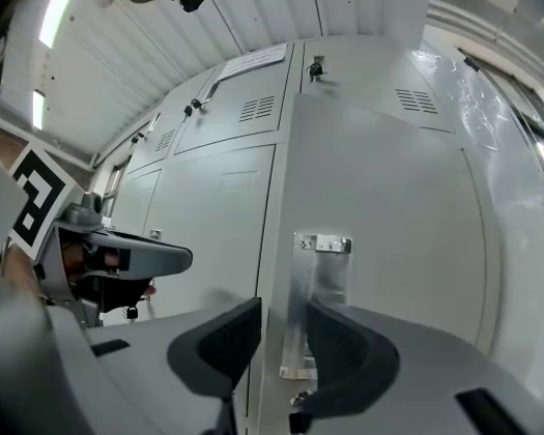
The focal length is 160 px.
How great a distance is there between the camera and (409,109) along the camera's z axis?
6.48 inches

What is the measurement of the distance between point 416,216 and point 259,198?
19.4cm

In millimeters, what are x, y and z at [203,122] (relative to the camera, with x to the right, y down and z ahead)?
(-161, -218, 322)

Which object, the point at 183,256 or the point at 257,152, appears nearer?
the point at 183,256

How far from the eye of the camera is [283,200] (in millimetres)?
194

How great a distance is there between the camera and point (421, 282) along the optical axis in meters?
0.117

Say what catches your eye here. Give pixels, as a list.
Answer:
- metal handle plate (319, 265)

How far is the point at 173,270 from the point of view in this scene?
142 mm

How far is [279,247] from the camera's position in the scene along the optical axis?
18.0 cm

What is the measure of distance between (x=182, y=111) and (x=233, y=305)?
0.540 m

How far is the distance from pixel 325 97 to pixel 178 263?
0.322m

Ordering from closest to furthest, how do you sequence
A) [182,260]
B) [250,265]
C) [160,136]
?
[182,260] → [250,265] → [160,136]

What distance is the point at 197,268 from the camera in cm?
21.7

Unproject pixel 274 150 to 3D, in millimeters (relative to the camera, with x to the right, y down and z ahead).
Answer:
(2, -100, 224)

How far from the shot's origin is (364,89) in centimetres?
20.2

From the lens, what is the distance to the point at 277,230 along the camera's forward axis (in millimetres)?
188

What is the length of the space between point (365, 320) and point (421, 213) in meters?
0.149

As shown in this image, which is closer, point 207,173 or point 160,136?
point 207,173
